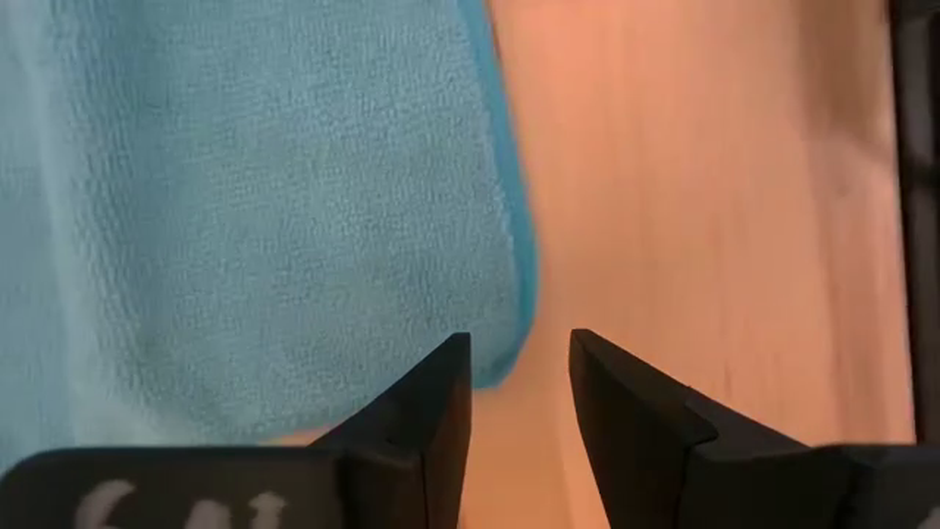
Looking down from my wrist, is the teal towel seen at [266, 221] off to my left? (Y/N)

Y

